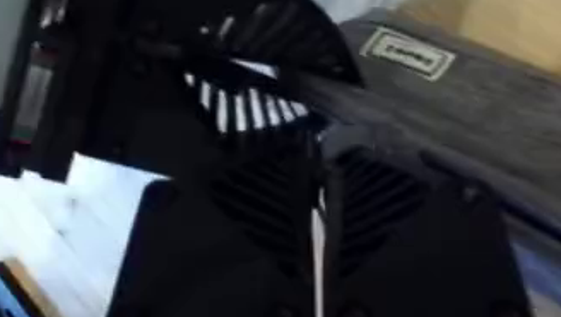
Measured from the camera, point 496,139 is 21 centimeters away.
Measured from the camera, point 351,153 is 16 centimeters away.
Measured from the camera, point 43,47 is 18 centimeters away.
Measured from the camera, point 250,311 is 12 centimeters away.
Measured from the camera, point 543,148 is 21 centimeters away.
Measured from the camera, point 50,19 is 18 centimeters away.
